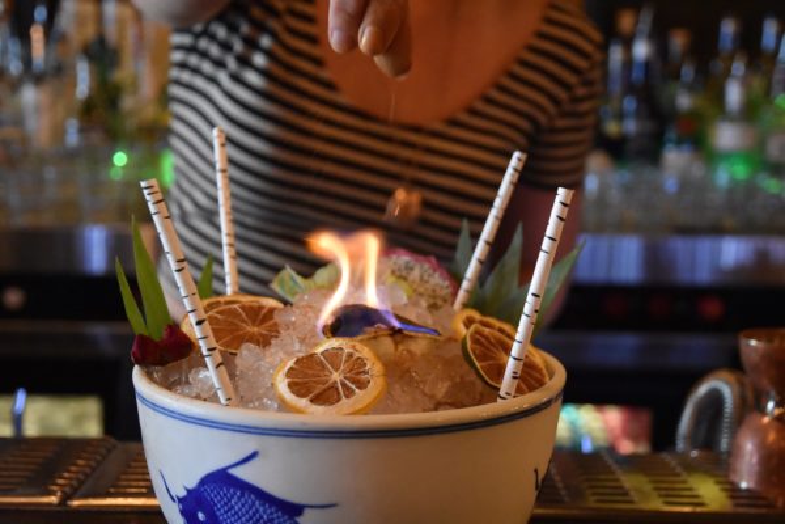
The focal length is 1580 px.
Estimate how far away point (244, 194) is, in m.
1.392
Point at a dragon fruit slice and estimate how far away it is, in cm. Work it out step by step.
Position in the image: (421, 277)
Endpoints: (385, 252), (453, 298)
Apparent span = sqrt((453 - 385)^2 + (298 - 252)^2) = 82 px
True span: about 4.4 cm
Distance from the camera = focal length * true span / apparent span = 1580 * 4.4 / 82 = 84.8 cm
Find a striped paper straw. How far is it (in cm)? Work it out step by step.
Position in the image: (187, 288)
Endpoints: (148, 181), (229, 404)
Apparent span = sqrt((229 - 148)^2 + (404 - 181)^2) = 237 px
True span: about 10.6 cm
Distance from the camera = focal length * true span / apparent span = 1580 * 10.6 / 237 = 70.7 cm
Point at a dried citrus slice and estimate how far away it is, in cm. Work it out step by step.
Position in the image: (331, 379)
Endpoints: (274, 385), (383, 372)
Apparent span = sqrt((383 - 274)^2 + (385 - 372)^2) = 110 px
True span: about 4.9 cm
Distance from the camera = focal length * true span / apparent span = 1580 * 4.9 / 110 = 70.4 cm
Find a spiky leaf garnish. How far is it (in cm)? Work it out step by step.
Position in the image: (152, 311)
Endpoints: (134, 220), (164, 364)
Apparent span = sqrt((164 - 134)^2 + (364 - 220)^2) = 147 px
True span: about 7.3 cm
Distance from the camera = focal length * true span / apparent span = 1580 * 7.3 / 147 = 78.5 cm
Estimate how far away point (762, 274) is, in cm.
220.2
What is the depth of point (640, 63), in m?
2.675
